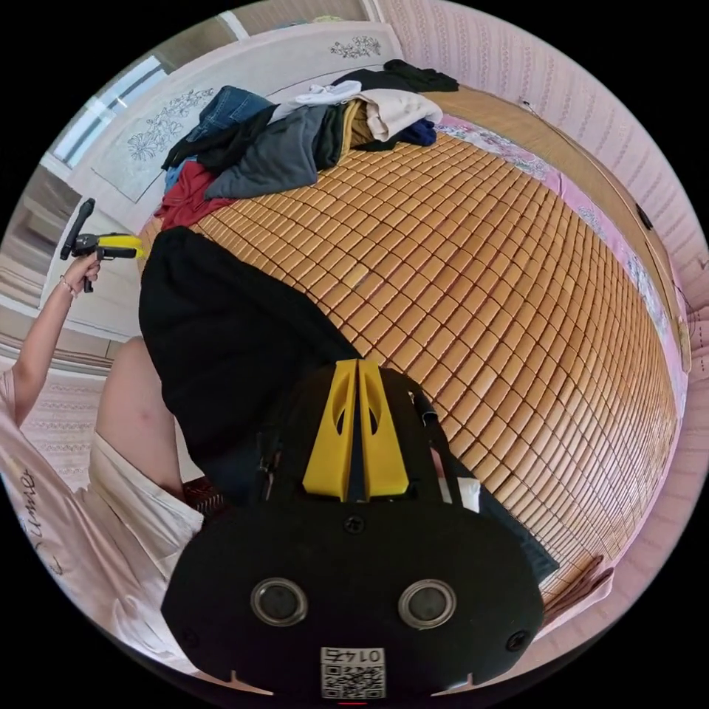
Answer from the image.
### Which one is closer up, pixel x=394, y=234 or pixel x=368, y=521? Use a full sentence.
Between pixel x=394, y=234 and pixel x=368, y=521, the one closer to the camera is pixel x=368, y=521.

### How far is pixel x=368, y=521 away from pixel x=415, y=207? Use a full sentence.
As the crow flies, pixel x=368, y=521 to pixel x=415, y=207 is 0.475 metres.

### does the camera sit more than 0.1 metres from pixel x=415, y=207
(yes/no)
Yes

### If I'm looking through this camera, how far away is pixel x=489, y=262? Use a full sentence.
The distance between the lens and pixel x=489, y=262 is 0.307 metres.

